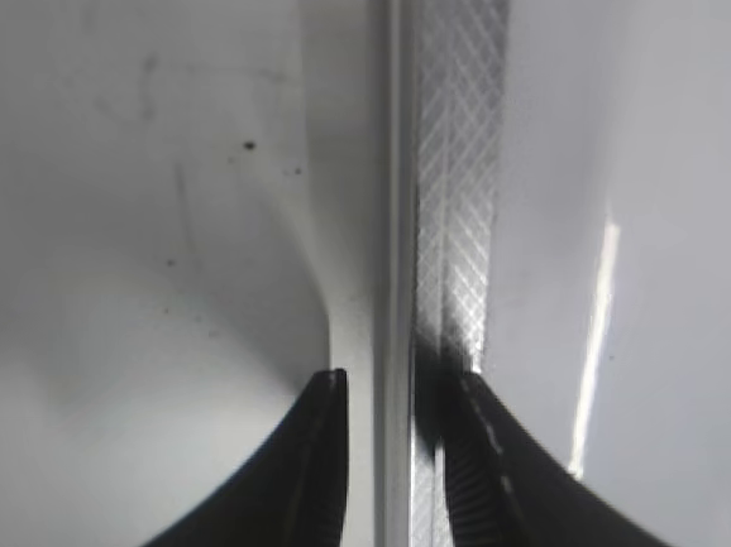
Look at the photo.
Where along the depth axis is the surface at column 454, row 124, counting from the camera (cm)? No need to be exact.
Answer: 10
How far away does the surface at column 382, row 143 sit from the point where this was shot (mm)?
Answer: 109
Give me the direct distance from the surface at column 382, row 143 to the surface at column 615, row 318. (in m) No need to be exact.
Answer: 0.07
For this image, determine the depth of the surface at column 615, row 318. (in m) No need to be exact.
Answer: 0.13
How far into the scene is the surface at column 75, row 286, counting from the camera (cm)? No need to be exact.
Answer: 11
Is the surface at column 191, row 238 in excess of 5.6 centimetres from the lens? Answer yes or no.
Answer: Yes
